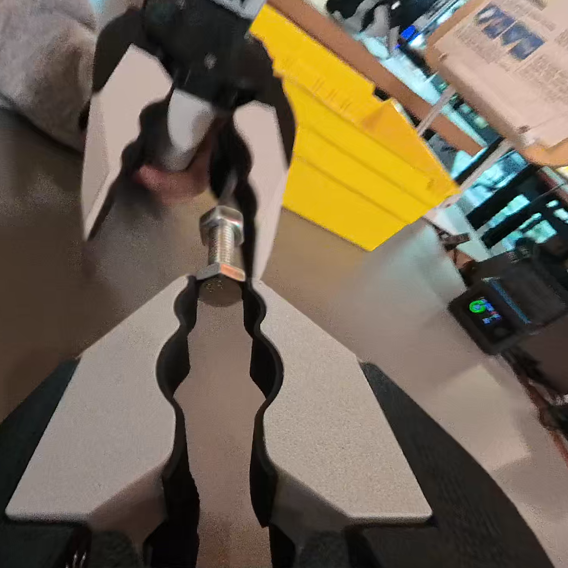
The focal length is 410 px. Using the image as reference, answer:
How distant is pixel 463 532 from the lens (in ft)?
0.21

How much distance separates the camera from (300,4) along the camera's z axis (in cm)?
69.9

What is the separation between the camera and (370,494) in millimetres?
67

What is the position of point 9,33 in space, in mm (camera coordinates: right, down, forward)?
(-172, -154, 245)

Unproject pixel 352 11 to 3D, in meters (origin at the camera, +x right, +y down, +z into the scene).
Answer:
(0.112, -0.499, 0.843)

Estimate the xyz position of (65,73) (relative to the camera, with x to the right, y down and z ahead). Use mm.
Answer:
(-145, -136, 263)

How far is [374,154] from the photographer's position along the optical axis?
38.2cm

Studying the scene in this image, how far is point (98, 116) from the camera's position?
6.65 inches

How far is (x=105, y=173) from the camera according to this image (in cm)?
15.7

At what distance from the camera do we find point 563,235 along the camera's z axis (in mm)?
2043

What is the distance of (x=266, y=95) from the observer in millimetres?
232

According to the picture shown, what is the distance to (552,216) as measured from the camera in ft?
6.89
